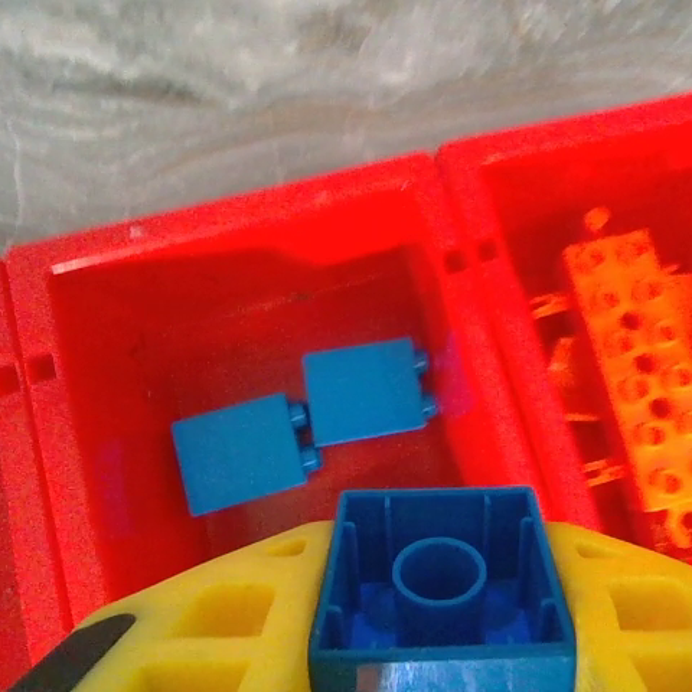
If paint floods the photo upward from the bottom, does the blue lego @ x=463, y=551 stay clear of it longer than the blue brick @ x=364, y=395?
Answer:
No.
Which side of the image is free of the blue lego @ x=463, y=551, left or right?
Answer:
Left.
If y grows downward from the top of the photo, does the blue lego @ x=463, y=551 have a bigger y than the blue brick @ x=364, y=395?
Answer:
Yes.
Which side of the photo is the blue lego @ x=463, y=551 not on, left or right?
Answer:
Left.
